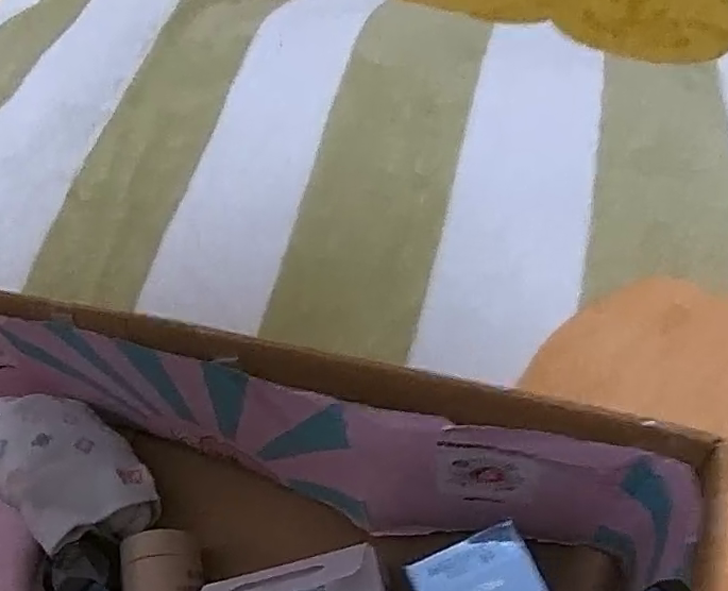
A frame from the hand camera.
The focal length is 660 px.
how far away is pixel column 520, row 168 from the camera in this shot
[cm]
28.9
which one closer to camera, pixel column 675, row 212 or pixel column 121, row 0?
pixel column 675, row 212
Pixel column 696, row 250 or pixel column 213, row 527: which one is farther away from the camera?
pixel column 696, row 250
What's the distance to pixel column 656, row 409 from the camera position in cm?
23.0
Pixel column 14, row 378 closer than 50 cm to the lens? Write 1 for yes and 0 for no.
1
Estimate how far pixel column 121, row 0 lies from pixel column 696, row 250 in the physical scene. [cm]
36.5
